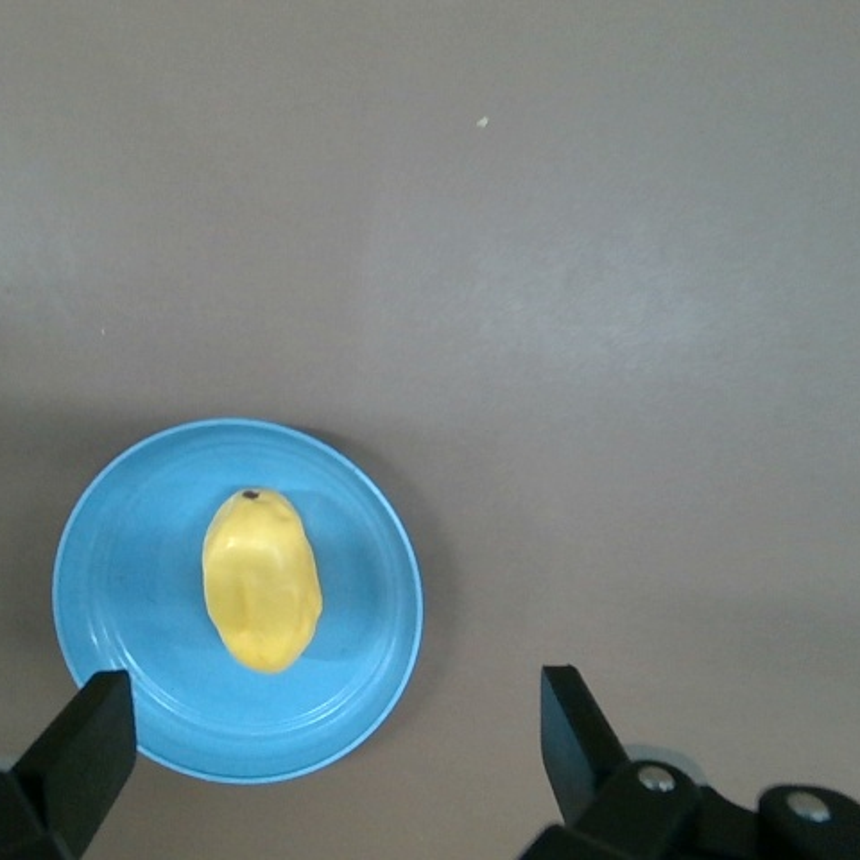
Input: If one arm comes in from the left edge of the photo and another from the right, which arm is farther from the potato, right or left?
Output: right
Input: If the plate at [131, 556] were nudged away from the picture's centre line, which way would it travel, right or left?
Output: left
